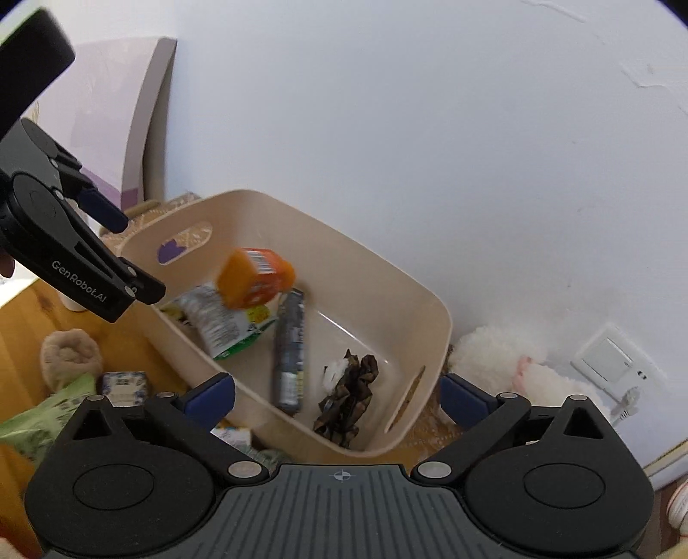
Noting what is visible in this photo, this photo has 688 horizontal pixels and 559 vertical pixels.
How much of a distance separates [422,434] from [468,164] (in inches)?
12.01

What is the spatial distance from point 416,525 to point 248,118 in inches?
19.08

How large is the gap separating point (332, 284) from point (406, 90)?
240mm

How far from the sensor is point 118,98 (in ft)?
1.252

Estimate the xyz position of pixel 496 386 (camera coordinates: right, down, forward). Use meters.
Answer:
(0.171, 0.092, 0.324)

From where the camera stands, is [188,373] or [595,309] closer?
[188,373]

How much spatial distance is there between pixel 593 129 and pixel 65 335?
552 mm

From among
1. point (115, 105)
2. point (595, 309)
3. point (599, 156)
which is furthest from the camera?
point (115, 105)

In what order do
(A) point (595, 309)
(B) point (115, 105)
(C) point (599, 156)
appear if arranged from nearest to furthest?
(C) point (599, 156) < (A) point (595, 309) < (B) point (115, 105)

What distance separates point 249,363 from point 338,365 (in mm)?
96

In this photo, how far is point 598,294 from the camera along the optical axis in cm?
30.4

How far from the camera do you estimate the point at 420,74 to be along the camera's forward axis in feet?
0.895

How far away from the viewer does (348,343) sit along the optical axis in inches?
15.21

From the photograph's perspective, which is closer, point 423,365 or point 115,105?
point 423,365

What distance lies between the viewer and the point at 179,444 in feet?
0.214

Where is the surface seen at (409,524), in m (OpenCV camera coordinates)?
(0.011, 0.036, 0.043)

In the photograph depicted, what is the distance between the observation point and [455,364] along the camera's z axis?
1.197ft

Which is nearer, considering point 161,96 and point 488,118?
point 488,118

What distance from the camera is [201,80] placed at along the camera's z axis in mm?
382

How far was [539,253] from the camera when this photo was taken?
32.1cm

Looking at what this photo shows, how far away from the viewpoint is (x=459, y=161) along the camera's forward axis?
313 mm

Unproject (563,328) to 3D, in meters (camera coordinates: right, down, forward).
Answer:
(0.290, 0.032, 0.352)

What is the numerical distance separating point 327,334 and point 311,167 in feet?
0.716
